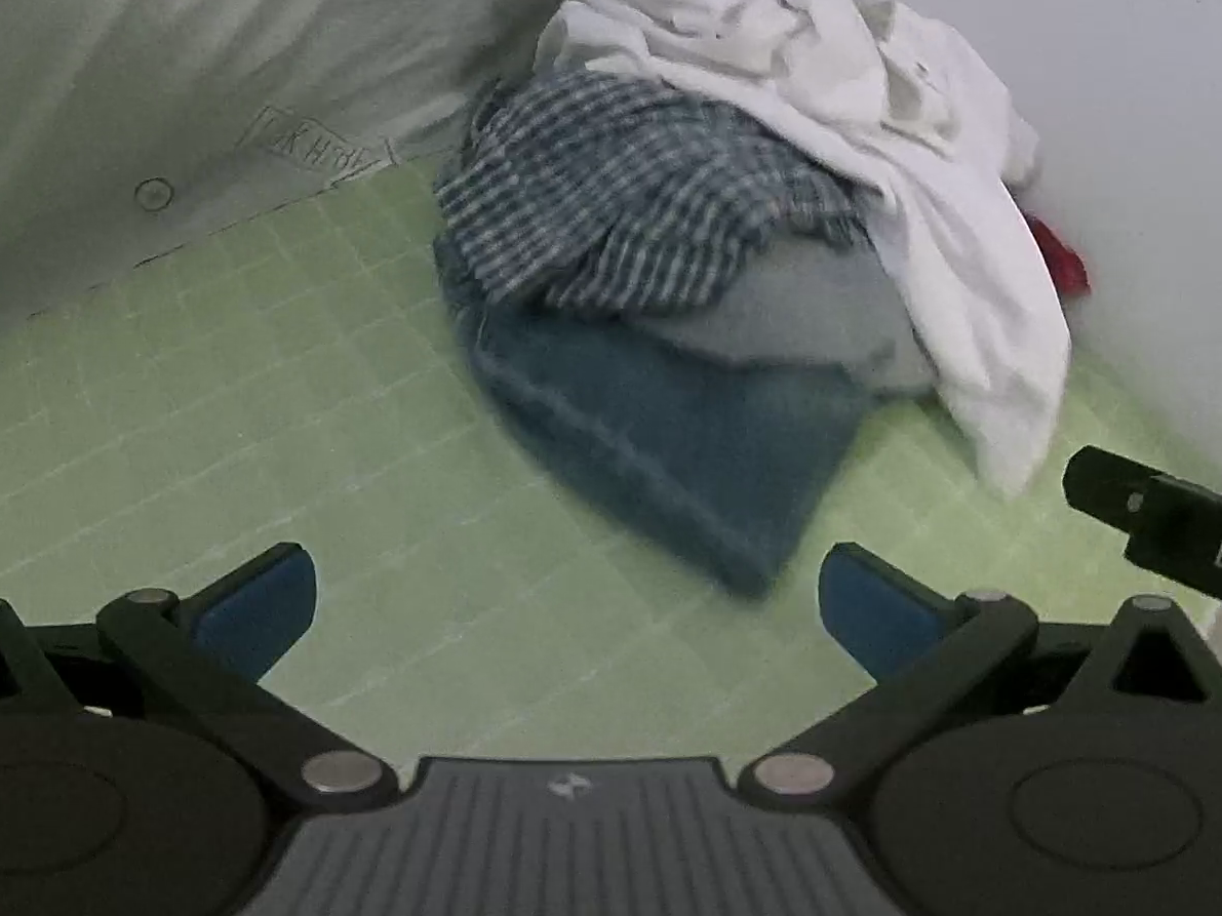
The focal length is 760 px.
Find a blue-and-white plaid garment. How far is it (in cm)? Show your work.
Pixel: (594, 194)
Edge pixels: (448, 172), (861, 230)
Apparent size = √((861 − 448)² + (230 − 172)²) = 417 px
Real size ≈ 24.0 cm
Distance = focal length × real size / apparent size = 760 × 24.0 / 417 = 43.7 cm
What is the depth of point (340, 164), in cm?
54.2
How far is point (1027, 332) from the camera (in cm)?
37.2
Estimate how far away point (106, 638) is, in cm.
7.8
